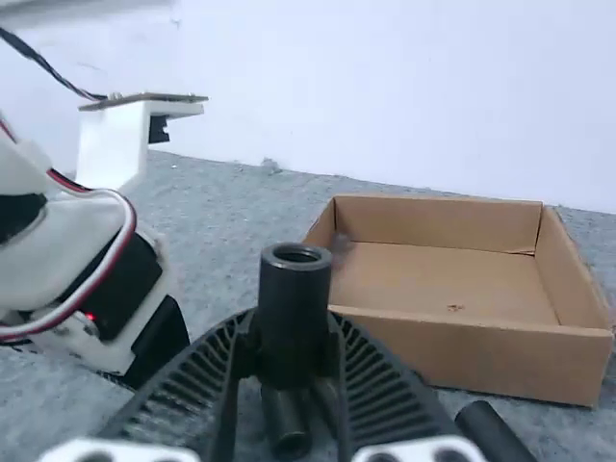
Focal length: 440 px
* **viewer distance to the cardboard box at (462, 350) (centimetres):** 21.3
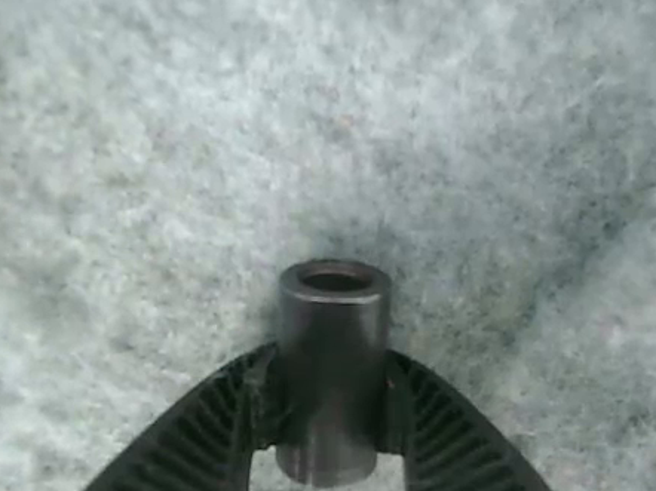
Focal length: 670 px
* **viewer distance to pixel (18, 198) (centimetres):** 11.3
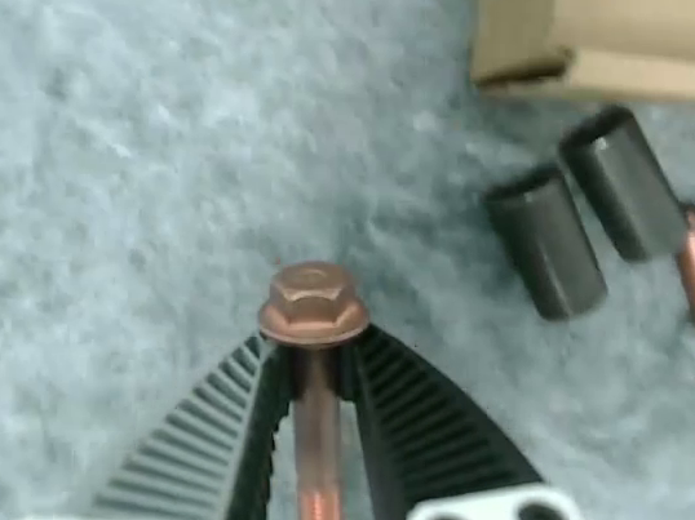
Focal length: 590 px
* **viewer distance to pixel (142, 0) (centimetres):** 11.5
